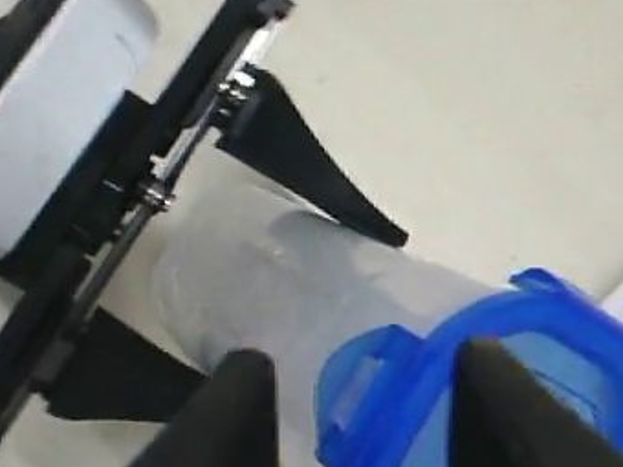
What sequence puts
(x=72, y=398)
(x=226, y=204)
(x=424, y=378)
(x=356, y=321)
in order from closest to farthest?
(x=424, y=378) < (x=356, y=321) < (x=72, y=398) < (x=226, y=204)

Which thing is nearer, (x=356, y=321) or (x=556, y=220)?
(x=356, y=321)

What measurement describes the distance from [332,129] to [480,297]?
19.8 centimetres

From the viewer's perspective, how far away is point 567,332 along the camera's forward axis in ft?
0.682

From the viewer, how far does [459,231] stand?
38.0cm

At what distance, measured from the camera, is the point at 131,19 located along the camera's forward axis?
202 mm

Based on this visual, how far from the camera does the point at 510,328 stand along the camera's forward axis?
201mm

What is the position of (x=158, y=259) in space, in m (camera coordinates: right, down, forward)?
(-0.063, 0.010, 0.371)

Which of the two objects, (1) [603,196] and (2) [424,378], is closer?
(2) [424,378]

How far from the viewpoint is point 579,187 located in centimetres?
38.6

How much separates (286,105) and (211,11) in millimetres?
141

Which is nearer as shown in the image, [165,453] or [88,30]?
[165,453]

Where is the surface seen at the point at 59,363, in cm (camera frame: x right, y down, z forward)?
(-7.8, 4.0, 28.3)

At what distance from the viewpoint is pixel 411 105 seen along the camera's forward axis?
393 millimetres

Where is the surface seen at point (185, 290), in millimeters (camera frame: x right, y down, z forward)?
(-46, 21, 336)

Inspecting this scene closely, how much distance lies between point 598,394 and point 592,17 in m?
0.239

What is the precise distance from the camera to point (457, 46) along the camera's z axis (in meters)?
0.400

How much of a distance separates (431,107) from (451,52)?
28 mm

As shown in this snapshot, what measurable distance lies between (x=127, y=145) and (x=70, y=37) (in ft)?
0.235

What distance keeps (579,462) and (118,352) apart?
0.735 feet

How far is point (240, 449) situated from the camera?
8.9 cm

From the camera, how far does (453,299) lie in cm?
20.6

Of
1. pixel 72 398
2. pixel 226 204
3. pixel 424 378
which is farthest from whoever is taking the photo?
pixel 226 204
